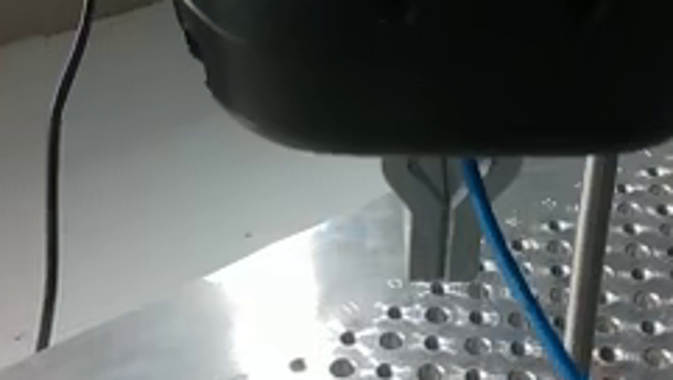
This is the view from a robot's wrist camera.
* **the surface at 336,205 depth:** 1645 mm
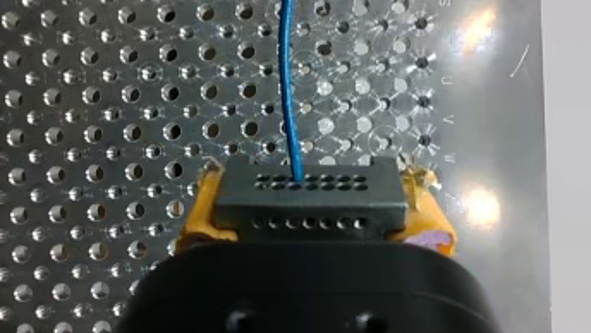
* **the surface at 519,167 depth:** 265 mm
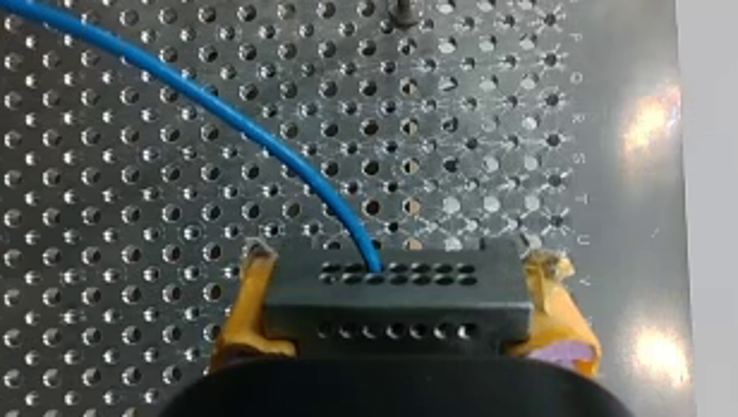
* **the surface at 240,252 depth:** 358 mm
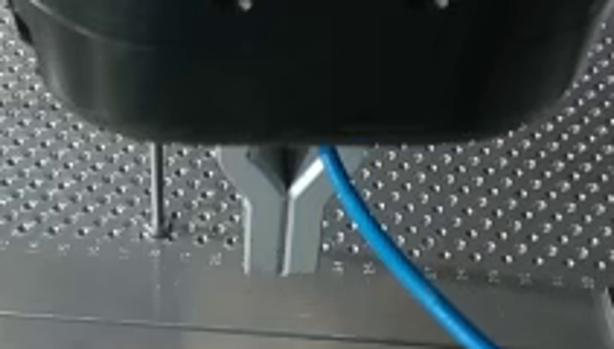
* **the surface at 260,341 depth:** 532 mm
